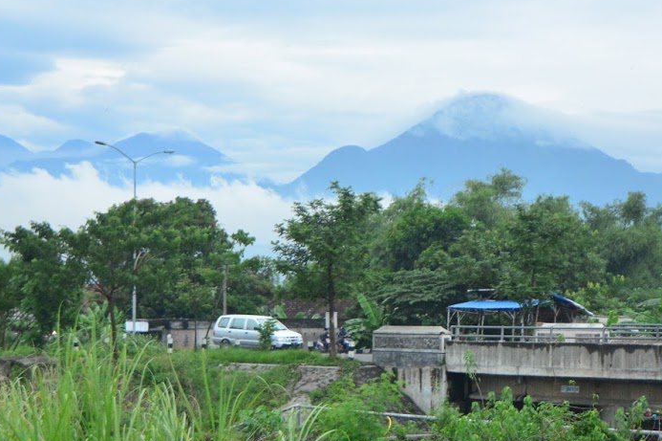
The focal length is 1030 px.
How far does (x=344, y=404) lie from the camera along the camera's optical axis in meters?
11.5

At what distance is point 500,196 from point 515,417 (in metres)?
63.4

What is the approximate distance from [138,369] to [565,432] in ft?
22.3

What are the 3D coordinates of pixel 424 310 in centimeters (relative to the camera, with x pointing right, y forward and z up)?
(427, 4720, -413)

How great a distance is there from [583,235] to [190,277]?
23389mm

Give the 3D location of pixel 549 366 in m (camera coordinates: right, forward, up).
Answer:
(4.88, 23.05, -3.28)

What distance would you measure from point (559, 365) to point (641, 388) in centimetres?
183

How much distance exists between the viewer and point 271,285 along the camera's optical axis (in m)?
54.0

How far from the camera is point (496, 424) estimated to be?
11500 mm

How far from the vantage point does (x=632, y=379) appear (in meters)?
21.9

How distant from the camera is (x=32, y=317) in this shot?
28.9 meters

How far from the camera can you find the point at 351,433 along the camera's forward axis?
11177mm

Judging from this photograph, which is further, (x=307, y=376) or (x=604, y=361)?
(x=307, y=376)

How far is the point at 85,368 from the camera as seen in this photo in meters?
4.53

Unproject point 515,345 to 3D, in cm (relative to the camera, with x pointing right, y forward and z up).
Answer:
(424, 2378, -290)

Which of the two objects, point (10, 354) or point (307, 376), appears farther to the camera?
point (307, 376)

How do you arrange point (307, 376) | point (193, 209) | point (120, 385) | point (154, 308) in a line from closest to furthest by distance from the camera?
point (120, 385) < point (307, 376) < point (154, 308) < point (193, 209)

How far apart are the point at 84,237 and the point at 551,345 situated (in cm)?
1532

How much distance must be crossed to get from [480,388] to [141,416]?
2086 cm

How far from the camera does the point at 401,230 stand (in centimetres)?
5812

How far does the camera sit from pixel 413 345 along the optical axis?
80.2 ft

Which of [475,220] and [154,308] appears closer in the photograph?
[154,308]

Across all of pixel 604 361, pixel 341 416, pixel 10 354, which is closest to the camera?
pixel 10 354
